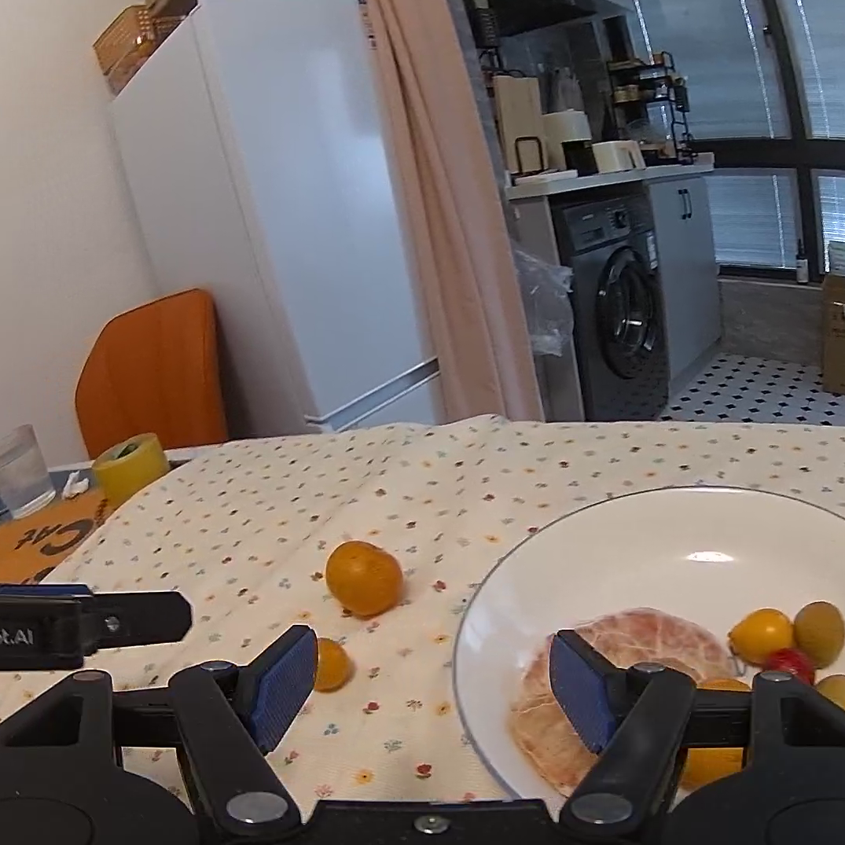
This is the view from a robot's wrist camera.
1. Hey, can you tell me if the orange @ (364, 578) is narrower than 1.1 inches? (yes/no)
no
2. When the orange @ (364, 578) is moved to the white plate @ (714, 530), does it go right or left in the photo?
right
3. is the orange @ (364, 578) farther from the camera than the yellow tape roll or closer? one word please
closer
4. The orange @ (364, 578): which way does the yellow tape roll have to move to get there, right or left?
right
